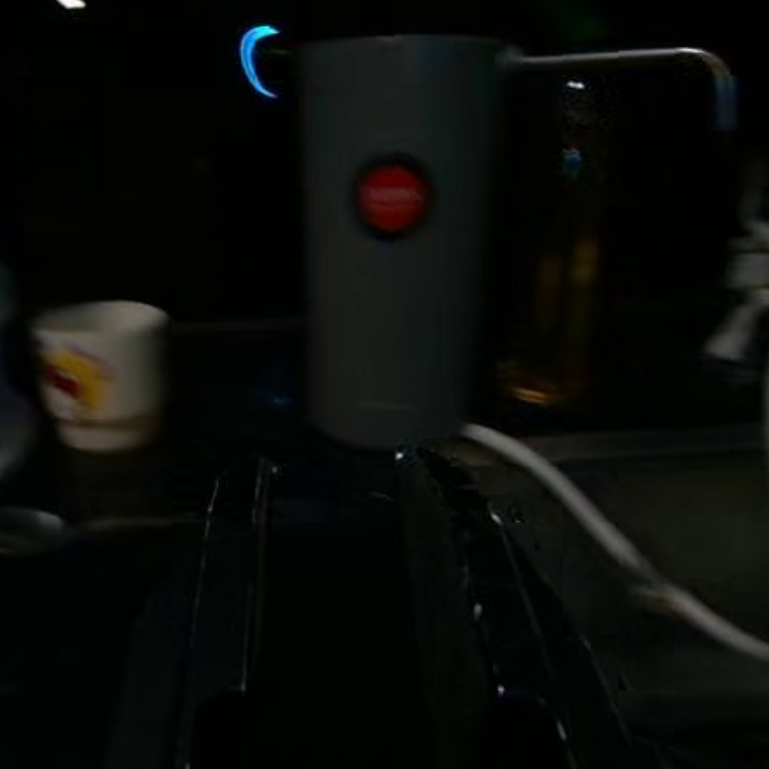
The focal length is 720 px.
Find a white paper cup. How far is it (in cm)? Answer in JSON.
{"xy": [100, 371], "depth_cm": 44.8}
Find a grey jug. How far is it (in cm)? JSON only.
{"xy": [397, 226], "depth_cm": 41.6}
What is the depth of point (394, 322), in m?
0.441
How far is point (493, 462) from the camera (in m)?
0.504
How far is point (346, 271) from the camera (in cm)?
43.4
